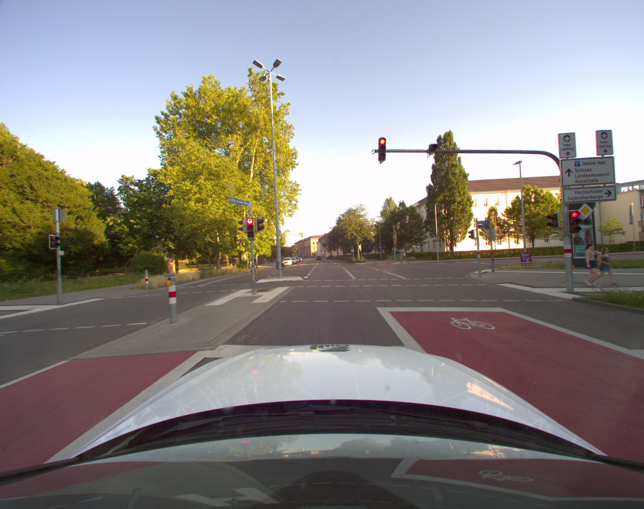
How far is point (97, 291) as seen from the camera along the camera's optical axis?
15.9 m

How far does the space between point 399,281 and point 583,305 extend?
23.8 ft

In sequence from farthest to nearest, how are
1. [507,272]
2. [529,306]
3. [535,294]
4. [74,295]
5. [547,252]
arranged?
[547,252], [507,272], [74,295], [535,294], [529,306]

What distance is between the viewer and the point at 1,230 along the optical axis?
23208 millimetres

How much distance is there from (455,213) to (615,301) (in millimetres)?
34272

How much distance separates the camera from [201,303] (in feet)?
29.2

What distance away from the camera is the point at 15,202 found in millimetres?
24690

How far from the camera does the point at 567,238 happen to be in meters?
17.6

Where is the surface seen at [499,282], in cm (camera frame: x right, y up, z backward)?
(862, -147, -1201)

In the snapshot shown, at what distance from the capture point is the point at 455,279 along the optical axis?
557 inches

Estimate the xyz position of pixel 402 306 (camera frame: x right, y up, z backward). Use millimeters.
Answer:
(2232, -1548, -7122)

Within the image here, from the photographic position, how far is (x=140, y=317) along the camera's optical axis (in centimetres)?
706

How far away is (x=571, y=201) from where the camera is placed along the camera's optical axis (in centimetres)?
881

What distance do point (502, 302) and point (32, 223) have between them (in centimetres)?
3850

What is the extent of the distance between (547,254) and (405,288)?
38246mm

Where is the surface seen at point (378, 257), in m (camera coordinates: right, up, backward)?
(10.99, -1.01, -50.75)

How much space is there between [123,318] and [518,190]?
216 ft

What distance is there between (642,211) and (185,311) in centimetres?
7464

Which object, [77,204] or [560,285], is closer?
[560,285]

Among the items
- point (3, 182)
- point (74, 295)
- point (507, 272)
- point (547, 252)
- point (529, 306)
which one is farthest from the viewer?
point (547, 252)

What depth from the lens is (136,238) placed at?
39.3 meters

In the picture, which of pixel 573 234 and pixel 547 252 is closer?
pixel 573 234
